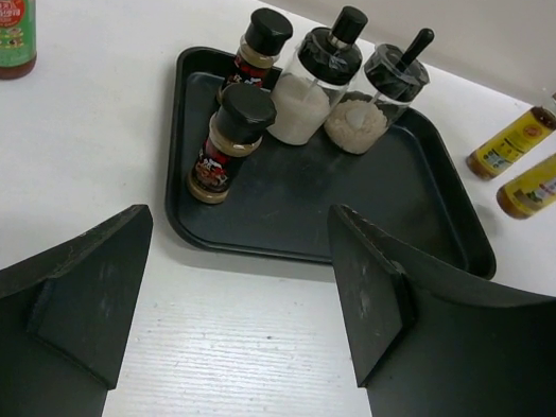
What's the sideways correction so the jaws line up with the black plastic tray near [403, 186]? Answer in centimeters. right 17.9
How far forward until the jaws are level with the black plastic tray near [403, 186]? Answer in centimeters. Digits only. 20.2
